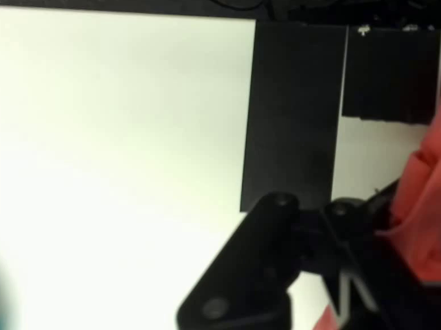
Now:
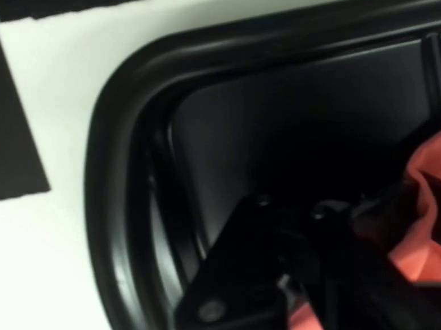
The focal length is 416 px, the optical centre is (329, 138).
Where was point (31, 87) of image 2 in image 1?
[343, 156]
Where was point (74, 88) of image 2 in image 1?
[366, 163]
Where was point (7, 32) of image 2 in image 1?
[343, 122]
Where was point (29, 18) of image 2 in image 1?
[358, 117]
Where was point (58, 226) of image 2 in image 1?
hidden
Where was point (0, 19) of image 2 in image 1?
[342, 114]
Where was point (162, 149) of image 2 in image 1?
hidden
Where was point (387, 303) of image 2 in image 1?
on the gripper
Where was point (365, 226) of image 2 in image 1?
on the gripper
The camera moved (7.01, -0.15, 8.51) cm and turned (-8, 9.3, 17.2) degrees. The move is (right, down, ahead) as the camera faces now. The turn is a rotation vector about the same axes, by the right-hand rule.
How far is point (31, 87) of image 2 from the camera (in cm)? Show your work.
In image 1: (343, 156)
Lens distortion: small
Corrected for the turn = (343, 156) rotated by (8, -9.3, -17.2) degrees = (272, 104)
Disparity in x = 272 - 31 = 241 px
Pixels from centre = 272 - 329 = -57 px
Depth = (focal length * move right - pixels from centre * move ahead) / disparity = (416 * 7.01 - (-57) * 8.51) / 241 = (2916.16 - (-485.07)) / 241 = 3401.23 / 241 = 14.1 cm
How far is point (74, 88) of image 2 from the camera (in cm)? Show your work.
In image 1: (366, 163)
Lens distortion: small
Corrected for the turn = (366, 163) rotated by (8, -9.3, -17.2) degrees = (296, 104)
Disparity in x = 296 - 74 = 222 px
Pixels from centre = 296 - 329 = -33 px
Depth = (focal length * move right - pixels from centre * move ahead) / disparity = (416 * 7.01 - (-33) * 8.51) / 222 = (2916.16 - (-280.83)) / 222 = 3196.99 / 222 = 14.4 cm
